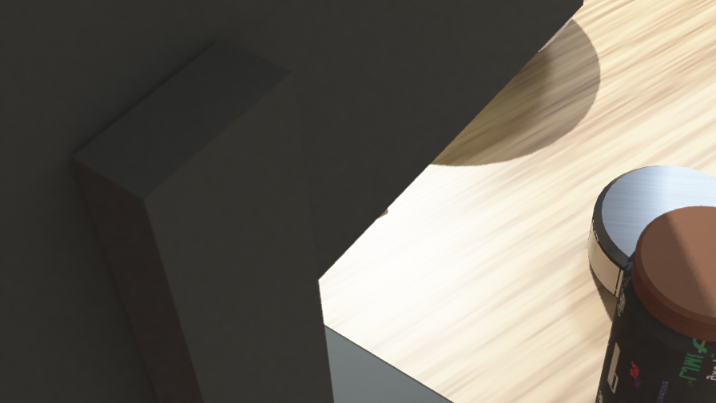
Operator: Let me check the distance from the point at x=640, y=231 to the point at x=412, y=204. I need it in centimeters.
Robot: Approx. 13.5cm
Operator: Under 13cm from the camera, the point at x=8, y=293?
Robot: No
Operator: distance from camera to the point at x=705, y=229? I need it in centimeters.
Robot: Approx. 43.0cm
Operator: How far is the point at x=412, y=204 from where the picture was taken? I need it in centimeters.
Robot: Approx. 61.8cm
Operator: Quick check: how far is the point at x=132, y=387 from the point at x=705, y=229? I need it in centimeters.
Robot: Approx. 24.0cm
